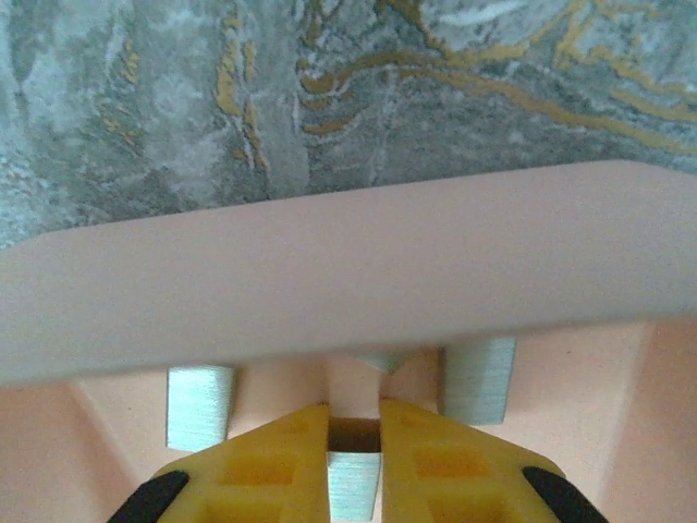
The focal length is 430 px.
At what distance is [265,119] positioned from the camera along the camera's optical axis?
0.062m

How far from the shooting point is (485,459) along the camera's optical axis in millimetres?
67

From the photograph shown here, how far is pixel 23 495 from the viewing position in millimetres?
73

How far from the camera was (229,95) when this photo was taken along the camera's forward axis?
0.197 feet

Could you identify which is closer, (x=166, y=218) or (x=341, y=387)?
(x=166, y=218)

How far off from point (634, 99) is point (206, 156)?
0.063m

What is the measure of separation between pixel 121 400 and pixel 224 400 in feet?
0.080

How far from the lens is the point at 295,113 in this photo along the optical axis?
6.2 cm

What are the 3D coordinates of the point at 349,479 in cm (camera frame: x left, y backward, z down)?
(0.0, -9.5, 4.9)

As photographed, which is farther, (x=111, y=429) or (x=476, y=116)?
(x=111, y=429)

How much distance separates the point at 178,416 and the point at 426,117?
7.2 centimetres

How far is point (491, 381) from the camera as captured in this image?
0.259 ft

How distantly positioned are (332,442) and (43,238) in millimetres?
67

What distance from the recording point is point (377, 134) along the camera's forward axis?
0.063m

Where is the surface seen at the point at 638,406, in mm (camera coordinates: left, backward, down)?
(-60, -88, 30)

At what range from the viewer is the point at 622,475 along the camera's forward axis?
0.098 metres
